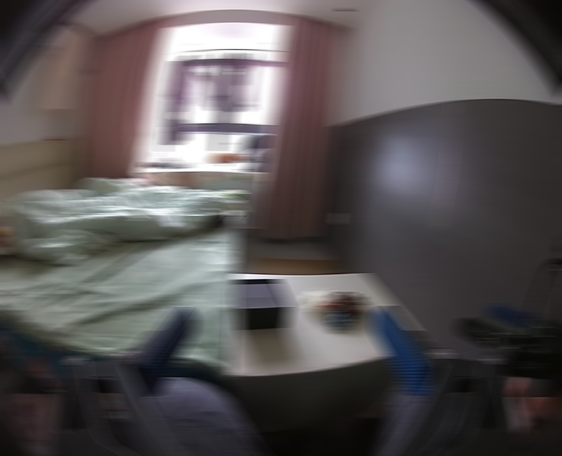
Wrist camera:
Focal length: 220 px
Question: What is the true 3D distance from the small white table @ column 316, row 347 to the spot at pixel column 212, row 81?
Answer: about 2.62m

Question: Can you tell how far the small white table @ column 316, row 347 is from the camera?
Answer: about 0.40m

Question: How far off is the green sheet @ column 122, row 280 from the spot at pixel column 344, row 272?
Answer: about 1.45m

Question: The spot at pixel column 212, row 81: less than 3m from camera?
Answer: yes

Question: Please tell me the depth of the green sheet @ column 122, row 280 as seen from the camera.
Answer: about 0.50m

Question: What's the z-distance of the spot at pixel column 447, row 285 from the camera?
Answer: about 0.66m

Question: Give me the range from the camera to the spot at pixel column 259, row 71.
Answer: about 2.20m

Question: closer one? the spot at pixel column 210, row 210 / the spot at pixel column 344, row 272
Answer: the spot at pixel column 210, row 210

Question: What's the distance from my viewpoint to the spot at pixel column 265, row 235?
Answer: about 2.04m

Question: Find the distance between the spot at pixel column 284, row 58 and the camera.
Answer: about 1.41m

